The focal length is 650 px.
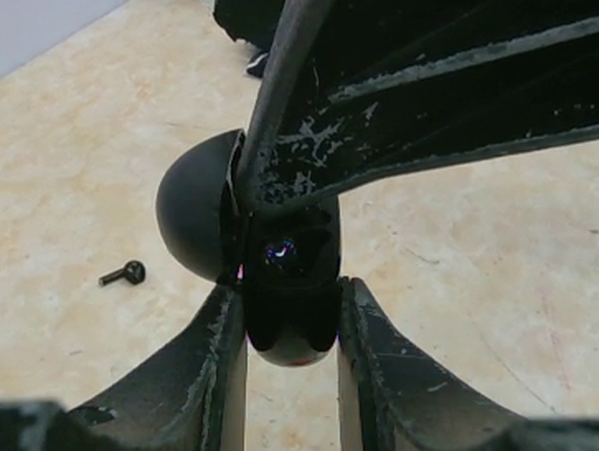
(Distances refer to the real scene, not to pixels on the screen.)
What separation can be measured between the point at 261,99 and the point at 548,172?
0.451 m

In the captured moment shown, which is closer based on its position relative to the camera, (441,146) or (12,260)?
(441,146)

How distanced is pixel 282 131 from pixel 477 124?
35 mm

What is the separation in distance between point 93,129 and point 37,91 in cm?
11.7

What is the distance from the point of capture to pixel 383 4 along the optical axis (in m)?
0.099

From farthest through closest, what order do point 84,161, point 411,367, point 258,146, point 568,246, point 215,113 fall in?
1. point 215,113
2. point 84,161
3. point 568,246
4. point 258,146
5. point 411,367

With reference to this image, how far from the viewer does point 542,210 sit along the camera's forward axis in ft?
1.577

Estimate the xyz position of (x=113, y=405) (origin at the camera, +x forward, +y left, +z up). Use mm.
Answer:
(80, 23, -22)

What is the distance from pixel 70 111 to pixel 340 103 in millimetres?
584

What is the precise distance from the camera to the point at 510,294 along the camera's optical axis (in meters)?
0.421

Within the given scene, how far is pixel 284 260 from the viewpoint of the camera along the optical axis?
130mm

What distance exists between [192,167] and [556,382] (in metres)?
0.308

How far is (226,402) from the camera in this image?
97 mm

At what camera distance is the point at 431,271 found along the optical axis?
44.1cm

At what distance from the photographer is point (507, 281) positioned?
0.430 m

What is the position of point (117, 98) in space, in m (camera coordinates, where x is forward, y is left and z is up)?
(0.653, 0.185, 0.130)

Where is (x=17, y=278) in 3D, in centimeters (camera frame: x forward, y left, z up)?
(46.3, 20.4, -3.8)

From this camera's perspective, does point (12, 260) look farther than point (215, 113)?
No

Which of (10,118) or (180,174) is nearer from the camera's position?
(180,174)

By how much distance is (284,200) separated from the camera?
0.425 ft

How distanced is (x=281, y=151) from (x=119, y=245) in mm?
387

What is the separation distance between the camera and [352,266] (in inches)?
17.72

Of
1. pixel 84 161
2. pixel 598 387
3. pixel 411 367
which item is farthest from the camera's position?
pixel 84 161
